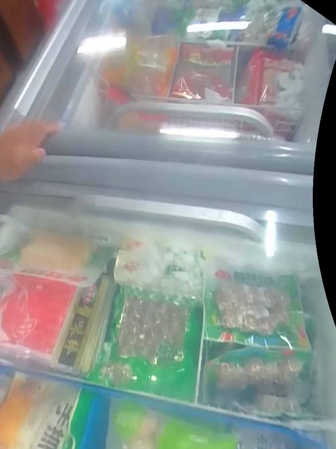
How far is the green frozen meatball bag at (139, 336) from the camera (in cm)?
53.0
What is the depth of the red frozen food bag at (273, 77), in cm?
87.9
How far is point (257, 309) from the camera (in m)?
0.502
